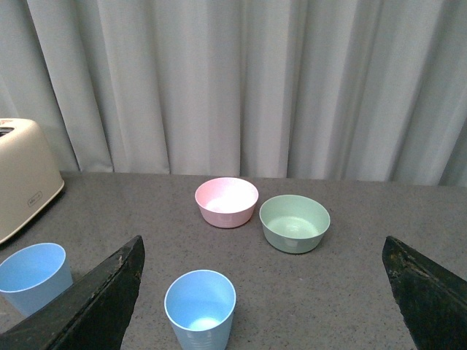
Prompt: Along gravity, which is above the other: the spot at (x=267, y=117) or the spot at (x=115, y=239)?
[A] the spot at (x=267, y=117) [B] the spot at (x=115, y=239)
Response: A

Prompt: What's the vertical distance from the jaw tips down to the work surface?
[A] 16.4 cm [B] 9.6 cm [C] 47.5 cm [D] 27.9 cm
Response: D

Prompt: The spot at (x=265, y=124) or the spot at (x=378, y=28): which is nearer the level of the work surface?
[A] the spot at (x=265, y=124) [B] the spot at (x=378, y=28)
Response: A

